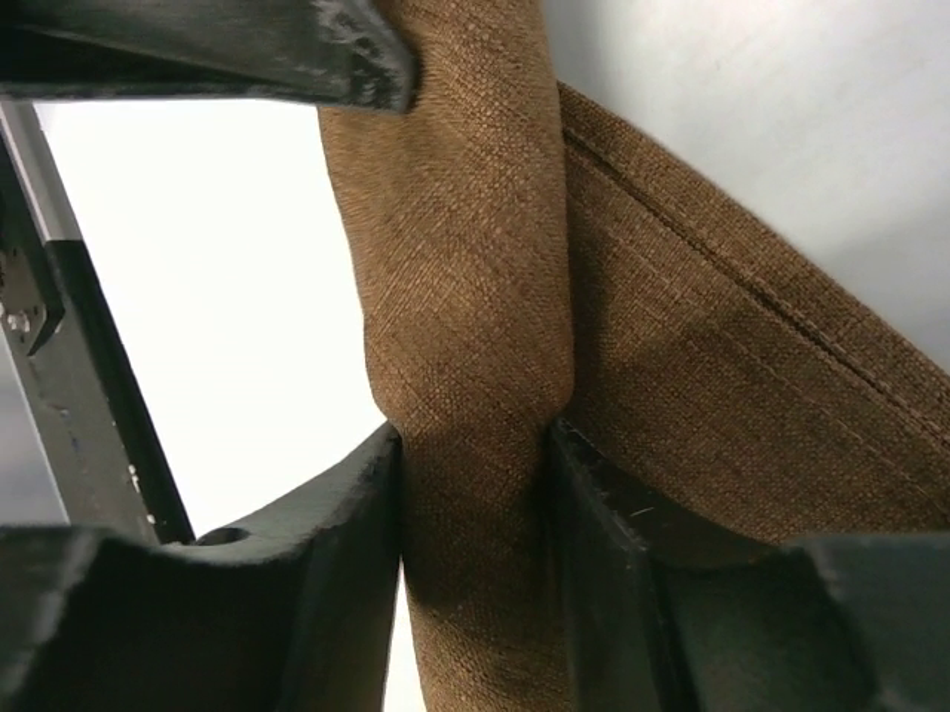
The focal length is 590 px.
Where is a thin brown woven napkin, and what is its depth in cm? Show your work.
Pixel: (739, 384)
Edges: (370, 374), (839, 288)
Size in the image = √((839 − 370)² + (374 − 288)²) = 477 px
Real size ≈ 10.2 cm
Depth = focal length × real size ÷ size in the image = 590 × 10.2 ÷ 477 = 12.6 cm
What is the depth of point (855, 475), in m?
0.121
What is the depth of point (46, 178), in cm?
33.5
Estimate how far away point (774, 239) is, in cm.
12.2
